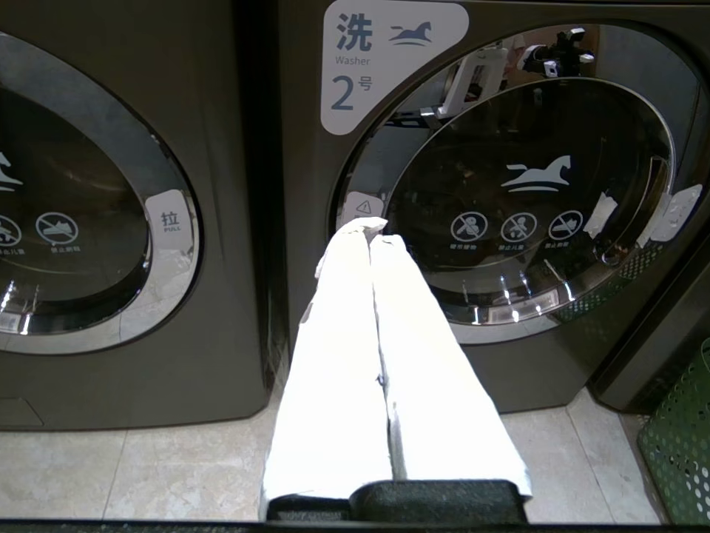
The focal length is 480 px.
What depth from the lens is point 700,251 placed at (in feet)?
2.864

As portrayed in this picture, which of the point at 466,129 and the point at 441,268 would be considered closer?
the point at 466,129

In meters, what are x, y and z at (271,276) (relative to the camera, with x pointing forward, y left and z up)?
(0.879, 0.153, -0.018)

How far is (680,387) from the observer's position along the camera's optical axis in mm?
973

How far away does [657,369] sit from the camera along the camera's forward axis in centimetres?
105.3

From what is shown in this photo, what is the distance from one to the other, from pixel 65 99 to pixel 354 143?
0.339 meters

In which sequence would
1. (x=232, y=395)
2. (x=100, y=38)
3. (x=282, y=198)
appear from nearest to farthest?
(x=100, y=38) < (x=282, y=198) < (x=232, y=395)

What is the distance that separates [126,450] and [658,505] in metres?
1.114

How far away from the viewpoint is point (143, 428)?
105.1cm

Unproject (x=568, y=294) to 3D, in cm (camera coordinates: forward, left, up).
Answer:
(87.2, -36.6, -4.8)

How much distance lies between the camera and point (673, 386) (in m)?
0.996

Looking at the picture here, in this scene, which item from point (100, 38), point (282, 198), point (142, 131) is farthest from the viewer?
point (282, 198)

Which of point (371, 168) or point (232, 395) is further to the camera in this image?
point (232, 395)

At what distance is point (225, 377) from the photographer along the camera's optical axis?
37.85 inches

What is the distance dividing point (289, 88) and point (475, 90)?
8.54 inches

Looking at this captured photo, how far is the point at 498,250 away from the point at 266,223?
0.367 meters

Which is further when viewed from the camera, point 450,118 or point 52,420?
point 52,420

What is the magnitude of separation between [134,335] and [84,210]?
25.9 cm

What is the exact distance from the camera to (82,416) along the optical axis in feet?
3.201

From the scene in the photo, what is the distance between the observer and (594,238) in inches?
31.34

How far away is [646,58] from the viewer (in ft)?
1.915

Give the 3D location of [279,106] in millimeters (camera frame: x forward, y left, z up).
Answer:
(603, 95, 198)

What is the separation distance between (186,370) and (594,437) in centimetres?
90.4
